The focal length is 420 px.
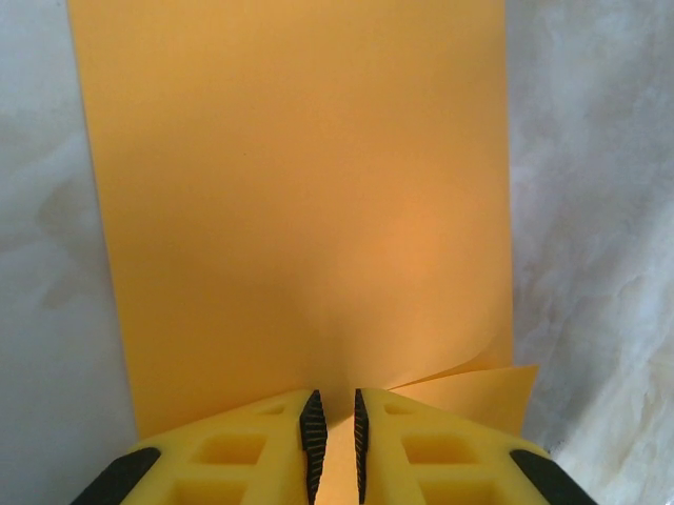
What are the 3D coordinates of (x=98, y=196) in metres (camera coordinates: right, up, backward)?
(-0.037, 0.010, -0.065)

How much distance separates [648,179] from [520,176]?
0.264ft

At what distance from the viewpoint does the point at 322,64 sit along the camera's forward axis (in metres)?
0.082

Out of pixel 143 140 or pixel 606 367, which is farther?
pixel 606 367

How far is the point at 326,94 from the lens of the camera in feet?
0.274

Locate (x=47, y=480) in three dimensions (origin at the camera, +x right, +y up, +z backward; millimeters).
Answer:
(-46, -37, -67)

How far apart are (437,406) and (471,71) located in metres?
0.088

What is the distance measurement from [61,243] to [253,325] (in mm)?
36

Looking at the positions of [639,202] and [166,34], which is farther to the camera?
[639,202]

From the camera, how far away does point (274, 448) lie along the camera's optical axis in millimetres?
64

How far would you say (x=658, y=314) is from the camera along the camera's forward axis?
0.598 ft

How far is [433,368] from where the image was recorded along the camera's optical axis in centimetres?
11.1

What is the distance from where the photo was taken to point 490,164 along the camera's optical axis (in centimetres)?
11.1

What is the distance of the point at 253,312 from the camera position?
0.269 feet

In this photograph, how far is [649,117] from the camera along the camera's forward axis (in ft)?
0.501

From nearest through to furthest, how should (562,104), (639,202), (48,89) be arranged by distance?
(48,89)
(562,104)
(639,202)

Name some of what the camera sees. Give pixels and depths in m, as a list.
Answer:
- paper [305,211]: 0.085 m

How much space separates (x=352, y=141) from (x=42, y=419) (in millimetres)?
75
